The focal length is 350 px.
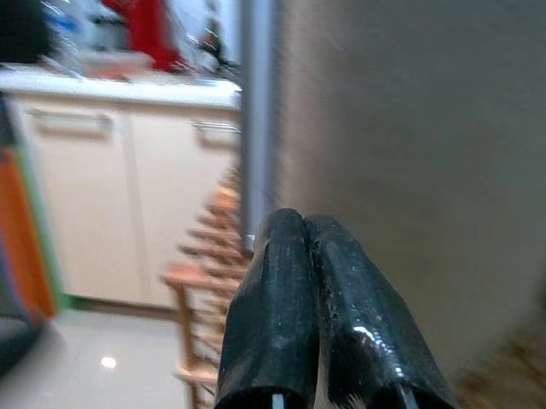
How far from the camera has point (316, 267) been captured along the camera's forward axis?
0.07 meters

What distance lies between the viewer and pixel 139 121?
0.86 meters

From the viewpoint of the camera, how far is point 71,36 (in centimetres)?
86.6

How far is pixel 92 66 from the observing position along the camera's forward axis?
86.8 cm

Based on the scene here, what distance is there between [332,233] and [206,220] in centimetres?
50.0

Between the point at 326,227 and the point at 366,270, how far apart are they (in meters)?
0.02

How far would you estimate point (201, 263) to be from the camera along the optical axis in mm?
461

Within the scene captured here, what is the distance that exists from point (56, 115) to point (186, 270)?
687mm

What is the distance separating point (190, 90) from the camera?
0.85 m

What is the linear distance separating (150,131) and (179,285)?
0.56 metres

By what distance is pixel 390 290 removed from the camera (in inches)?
2.53

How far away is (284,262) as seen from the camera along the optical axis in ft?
0.22

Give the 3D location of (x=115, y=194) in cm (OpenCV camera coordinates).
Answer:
(-41.9, -1.4, 92.7)

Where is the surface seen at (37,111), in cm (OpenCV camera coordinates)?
(-59.4, -22.5, 87.2)

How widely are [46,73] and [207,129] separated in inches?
17.73

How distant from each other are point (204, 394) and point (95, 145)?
671 mm

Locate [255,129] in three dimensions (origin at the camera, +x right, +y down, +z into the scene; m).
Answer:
(-0.018, -0.081, 0.392)

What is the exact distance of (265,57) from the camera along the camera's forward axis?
1.195 feet
